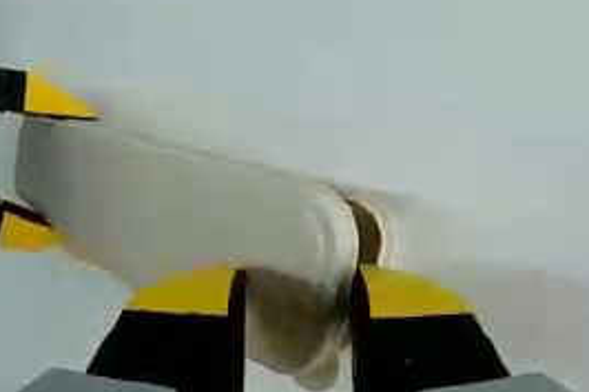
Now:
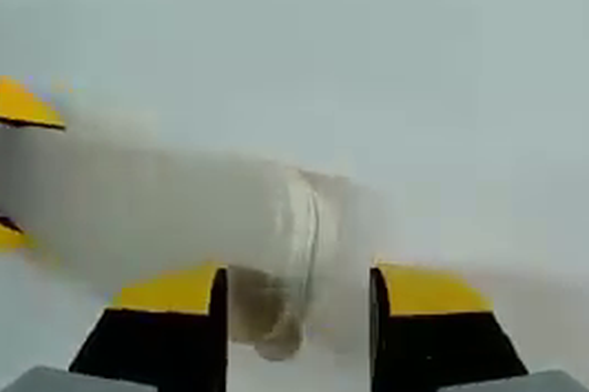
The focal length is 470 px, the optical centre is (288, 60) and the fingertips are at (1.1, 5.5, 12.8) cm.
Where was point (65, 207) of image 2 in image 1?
[101, 204]
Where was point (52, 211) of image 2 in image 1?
[87, 208]
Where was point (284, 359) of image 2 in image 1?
[305, 360]
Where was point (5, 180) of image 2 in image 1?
[38, 174]
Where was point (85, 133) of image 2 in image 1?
[120, 124]
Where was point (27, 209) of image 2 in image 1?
[61, 205]
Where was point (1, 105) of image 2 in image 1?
[33, 100]
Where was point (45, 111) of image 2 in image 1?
[78, 104]
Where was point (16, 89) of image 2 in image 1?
[49, 84]
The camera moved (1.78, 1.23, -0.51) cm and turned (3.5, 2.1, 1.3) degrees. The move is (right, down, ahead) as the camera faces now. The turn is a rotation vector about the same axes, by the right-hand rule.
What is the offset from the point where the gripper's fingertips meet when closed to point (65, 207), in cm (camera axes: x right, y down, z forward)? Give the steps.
Match in image 1: (101, 204)
Lens distortion: too large to triangulate
Depth by eye ≈ 19.9 cm
Right of the camera ≈ -10.7 cm
Down from the camera ≈ 7.0 cm
From the fingertips = (right, down, depth) − fingertips = (-10.7, 7.0, 19.9) − (1.1, 5.5, 12.8) = (-11.8, 1.5, 7.1) cm
Would closing now pinch that exact spot? no
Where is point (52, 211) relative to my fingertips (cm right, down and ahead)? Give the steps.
Match in image 1: (87, 208)
Lens distortion: too large to triangulate
Depth by eye ≈ 20.4 cm
Right of the camera ≈ -11.8 cm
Down from the camera ≈ 7.5 cm
From the fingertips = (right, down, depth) − fingertips = (-11.8, 7.5, 20.4) − (1.1, 5.5, 12.8) = (-12.9, 2.0, 7.6) cm
Would closing now pinch that exact spot? no
